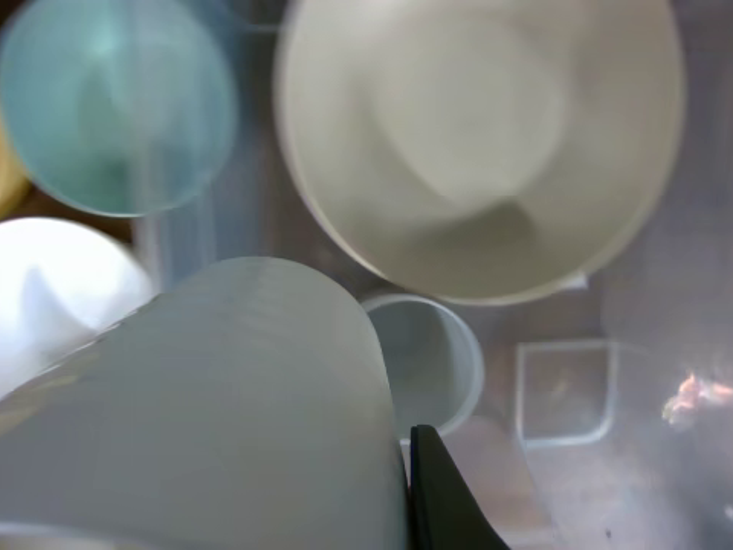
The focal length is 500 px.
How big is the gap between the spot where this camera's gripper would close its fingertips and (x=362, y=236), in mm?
177

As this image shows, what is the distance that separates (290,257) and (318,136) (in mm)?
93

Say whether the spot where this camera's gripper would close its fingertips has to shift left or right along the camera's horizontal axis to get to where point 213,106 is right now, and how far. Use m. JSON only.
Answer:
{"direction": "left", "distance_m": 0.099}

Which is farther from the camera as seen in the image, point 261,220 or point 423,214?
point 261,220

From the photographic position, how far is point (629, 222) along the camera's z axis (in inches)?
9.85

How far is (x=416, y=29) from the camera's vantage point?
0.282m

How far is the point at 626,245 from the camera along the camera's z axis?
1.074 ft

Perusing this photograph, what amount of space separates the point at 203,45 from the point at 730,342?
0.404 metres

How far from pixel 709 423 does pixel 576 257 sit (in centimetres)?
20.7

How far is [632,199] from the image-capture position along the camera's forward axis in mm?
253

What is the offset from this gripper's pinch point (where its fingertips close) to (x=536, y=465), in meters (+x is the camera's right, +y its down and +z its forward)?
(0.118, 0.105, 0.257)

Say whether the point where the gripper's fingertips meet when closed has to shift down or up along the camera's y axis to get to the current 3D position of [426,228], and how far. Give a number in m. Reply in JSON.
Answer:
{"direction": "up", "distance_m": 0.062}

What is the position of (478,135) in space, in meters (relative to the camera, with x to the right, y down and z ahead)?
(0.068, -0.084, 0.294)

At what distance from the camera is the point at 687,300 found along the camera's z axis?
1.094 ft

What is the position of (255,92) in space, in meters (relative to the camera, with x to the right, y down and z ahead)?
(-0.068, -0.113, 0.313)

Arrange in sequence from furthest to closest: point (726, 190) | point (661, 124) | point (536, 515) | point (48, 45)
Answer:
1. point (536, 515)
2. point (726, 190)
3. point (48, 45)
4. point (661, 124)

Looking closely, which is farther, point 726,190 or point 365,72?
point 726,190

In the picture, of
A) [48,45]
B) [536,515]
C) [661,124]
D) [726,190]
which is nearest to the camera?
[661,124]

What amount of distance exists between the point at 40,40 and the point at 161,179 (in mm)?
90

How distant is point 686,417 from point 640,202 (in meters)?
0.198

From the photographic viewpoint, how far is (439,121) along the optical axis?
29.3cm

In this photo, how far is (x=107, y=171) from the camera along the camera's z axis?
311 mm

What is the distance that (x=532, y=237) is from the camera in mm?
282

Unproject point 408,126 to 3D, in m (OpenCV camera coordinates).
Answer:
(0.025, -0.088, 0.293)

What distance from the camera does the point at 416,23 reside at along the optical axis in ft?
0.921

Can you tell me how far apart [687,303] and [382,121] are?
0.249 metres

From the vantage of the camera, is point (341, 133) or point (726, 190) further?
point (726, 190)
